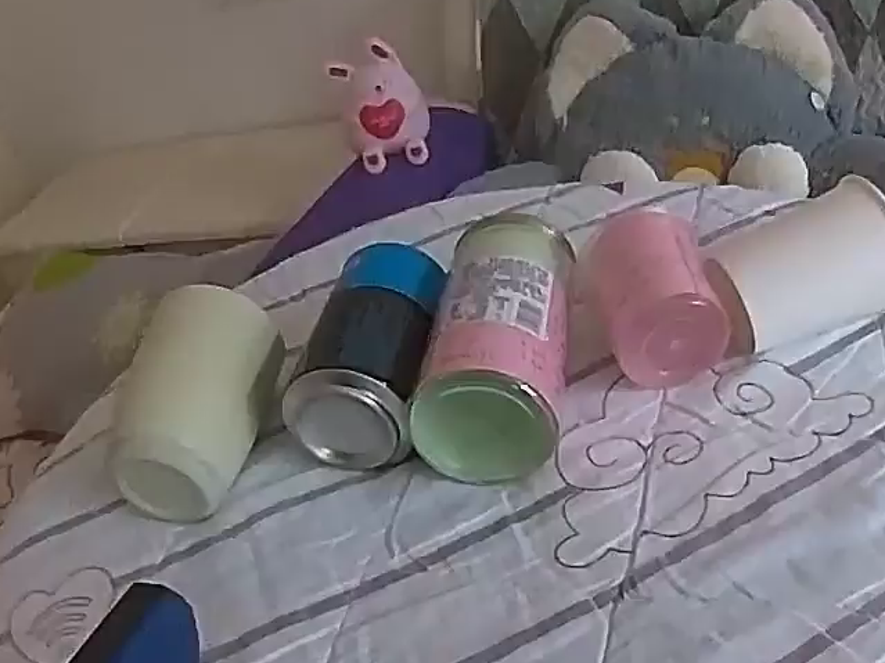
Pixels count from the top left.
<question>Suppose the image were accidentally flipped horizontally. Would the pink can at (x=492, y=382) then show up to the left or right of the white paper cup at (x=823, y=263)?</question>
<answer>Right.</answer>
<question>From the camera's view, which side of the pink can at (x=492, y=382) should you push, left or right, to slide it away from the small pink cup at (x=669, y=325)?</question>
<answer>Right.</answer>
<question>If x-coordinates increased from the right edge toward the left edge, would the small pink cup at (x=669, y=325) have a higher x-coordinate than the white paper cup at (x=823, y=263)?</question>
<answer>Yes.</answer>
